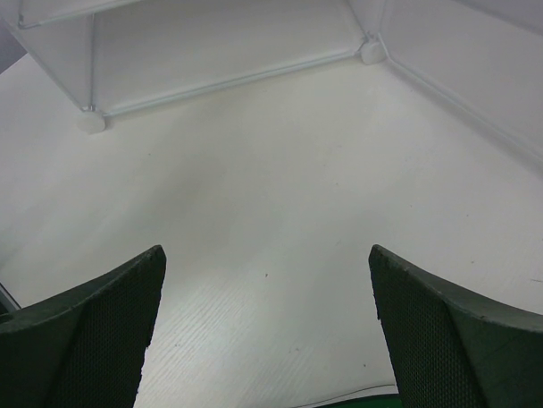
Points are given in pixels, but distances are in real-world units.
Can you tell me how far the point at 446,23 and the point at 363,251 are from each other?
37.5 cm

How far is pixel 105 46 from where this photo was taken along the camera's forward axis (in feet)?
1.753

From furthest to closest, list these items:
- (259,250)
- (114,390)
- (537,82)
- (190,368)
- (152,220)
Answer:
(537,82) > (152,220) > (259,250) > (190,368) > (114,390)

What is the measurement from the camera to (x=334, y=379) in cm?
34.2

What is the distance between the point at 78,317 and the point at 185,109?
1.465 feet

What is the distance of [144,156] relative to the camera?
1.530 ft

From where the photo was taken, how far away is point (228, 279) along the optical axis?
0.391 meters

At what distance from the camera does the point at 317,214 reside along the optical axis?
41.2 centimetres

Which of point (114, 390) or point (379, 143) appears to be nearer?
point (114, 390)

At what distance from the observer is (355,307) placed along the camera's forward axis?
14.45 inches

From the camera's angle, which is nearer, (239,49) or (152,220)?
(152,220)

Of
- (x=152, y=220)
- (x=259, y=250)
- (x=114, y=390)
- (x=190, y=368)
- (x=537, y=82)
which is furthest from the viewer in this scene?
(x=537, y=82)

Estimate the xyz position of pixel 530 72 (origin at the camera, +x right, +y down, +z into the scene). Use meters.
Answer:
(0.348, -0.177, 0.464)

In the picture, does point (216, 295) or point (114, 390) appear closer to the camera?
point (114, 390)

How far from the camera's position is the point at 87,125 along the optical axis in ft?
1.569

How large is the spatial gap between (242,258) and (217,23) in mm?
364

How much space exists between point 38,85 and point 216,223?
381 millimetres

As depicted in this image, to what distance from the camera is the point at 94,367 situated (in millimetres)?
88

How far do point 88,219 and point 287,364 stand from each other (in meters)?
0.297

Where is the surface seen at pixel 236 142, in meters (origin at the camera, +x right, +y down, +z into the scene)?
(-0.047, -0.081, 0.461)

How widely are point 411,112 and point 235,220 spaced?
0.269 m

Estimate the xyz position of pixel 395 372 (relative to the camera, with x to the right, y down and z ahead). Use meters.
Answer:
(0.042, 0.058, 0.119)

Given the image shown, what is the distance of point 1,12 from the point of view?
13.38 inches
